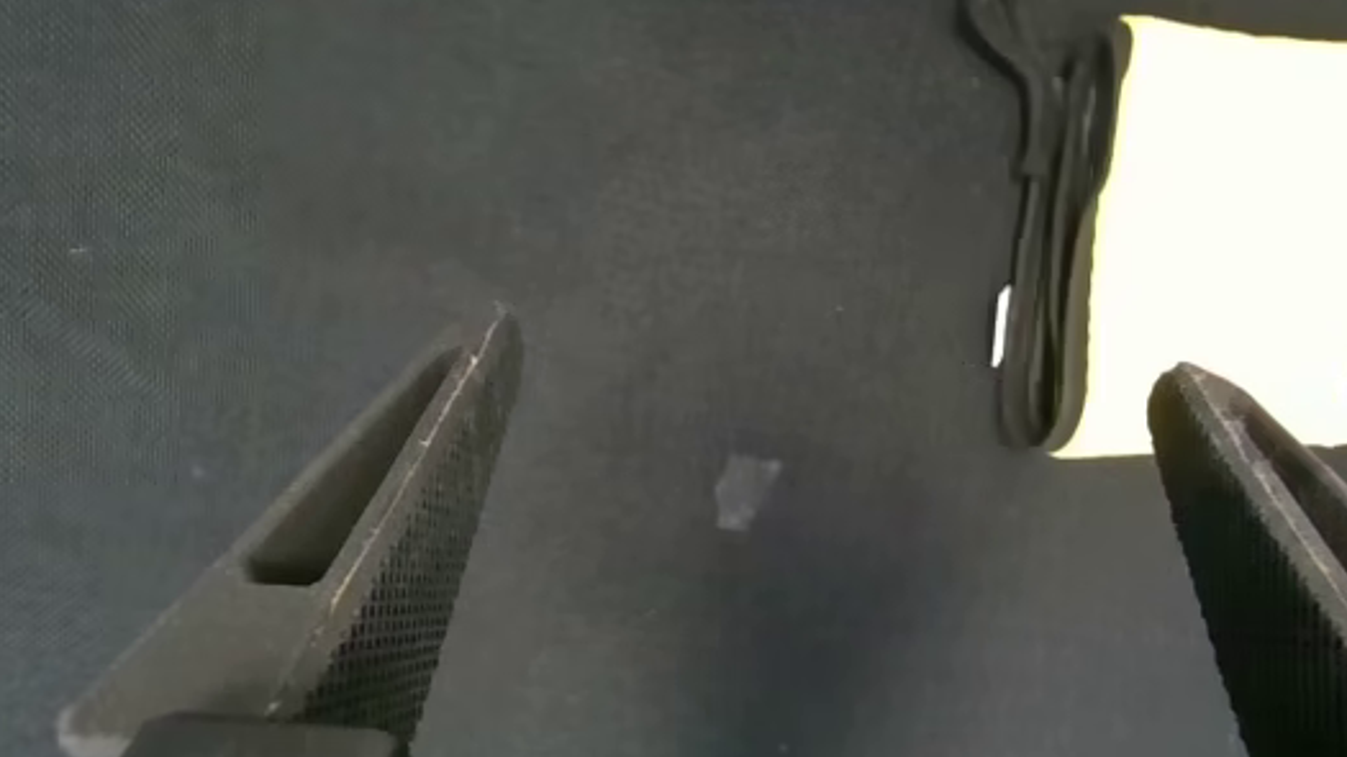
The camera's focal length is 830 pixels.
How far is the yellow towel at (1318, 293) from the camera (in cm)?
30.7
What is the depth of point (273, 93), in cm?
22.1
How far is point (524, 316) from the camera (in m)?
0.25
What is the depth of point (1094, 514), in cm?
31.9
